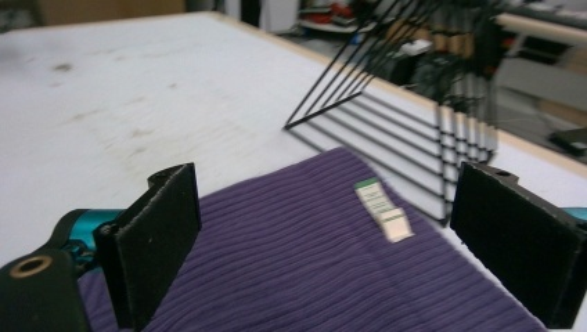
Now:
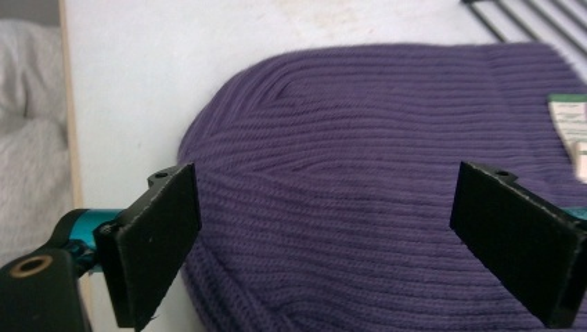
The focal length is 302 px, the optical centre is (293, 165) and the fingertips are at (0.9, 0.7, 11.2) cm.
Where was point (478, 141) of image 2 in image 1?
[314, 240]
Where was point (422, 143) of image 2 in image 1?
[270, 260]
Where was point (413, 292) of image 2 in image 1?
out of view
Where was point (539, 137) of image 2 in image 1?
[356, 219]
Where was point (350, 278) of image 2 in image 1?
out of view
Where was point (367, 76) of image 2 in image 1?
[212, 222]
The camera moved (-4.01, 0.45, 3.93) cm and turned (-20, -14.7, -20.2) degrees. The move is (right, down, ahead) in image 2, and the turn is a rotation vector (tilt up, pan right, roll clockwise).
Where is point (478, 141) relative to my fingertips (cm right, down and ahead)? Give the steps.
In image 1: (314, 240)
Lens distortion: small
Corrected for the turn = (314, 240) rotated by (20, 14.7, 20.2) degrees = (383, 152)
Parallax in x = 383 - 478 = -95 px
Pixels from centre = 383 - 293 = 90 px
Depth = (focal length * move right - pixels from centre * move ahead) / parallax = (302 * (-4.01) - 90 * 3.93) / (-95) = (-1211.02 - 353.7) / (-95) = -1564.72 / (-95) = 16.5 cm
Right of the camera = (x - centre x) * depth / focal length = (478 - 293) * 16.5 / 302 = 10.1 cm
Down from the camera = (y - centre y) * depth / focal length = (141 - 165) * 16.5 / 302 = -1.3 cm
Offset = (right, down, depth) - fingertips = (10.1, -1.3, 16.5) - (0.9, 0.7, 11.2) = (9.2, -2.0, 5.3) cm
Would closing now pinch that exact spot? no
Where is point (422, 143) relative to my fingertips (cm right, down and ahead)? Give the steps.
In image 1: (270, 260)
Lens distortion: small
Corrected for the turn = (270, 260) rotated by (20, 14.7, 20.2) degrees = (334, 154)
Parallax in x = 334 - 422 = -88 px
Pixels from centre = 334 - 293 = 41 px
Depth = (focal length * move right - pixels from centre * move ahead) / parallax = (302 * (-4.01) - 41 * 3.93) / (-88) = (-1211.02 - 161.13) / (-88) = -1372.15 / (-88) = 15.6 cm
Right of the camera = (x - centre x) * depth / focal length = (422 - 293) * 15.6 / 302 = 6.7 cm
Down from the camera = (y - centre y) * depth / focal length = (143 - 165) * 15.6 / 302 = -1.1 cm
Offset = (right, down, depth) - fingertips = (6.7, -1.1, 15.6) - (0.9, 0.7, 11.2) = (5.8, -1.8, 4.4) cm
Would closing now pinch that exact spot? no
